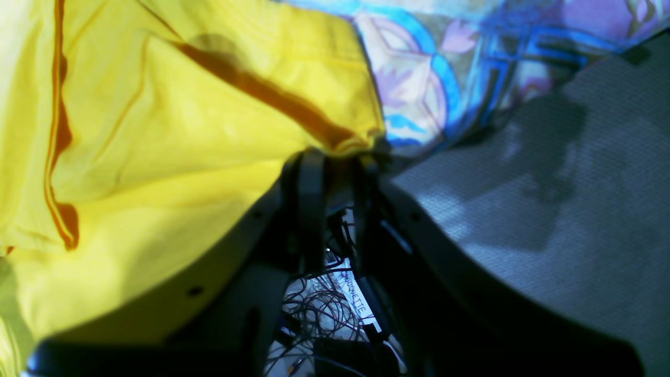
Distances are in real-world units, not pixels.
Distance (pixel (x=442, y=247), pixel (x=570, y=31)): 8 centimeters.
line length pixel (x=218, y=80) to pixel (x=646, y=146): 74 centimeters.
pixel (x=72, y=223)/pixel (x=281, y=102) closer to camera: Pixel (x=281, y=102).
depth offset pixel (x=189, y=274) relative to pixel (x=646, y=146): -45 centimeters.
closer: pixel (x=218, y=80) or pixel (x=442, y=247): Pixel (x=442, y=247).
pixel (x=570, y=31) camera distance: 9 centimeters.
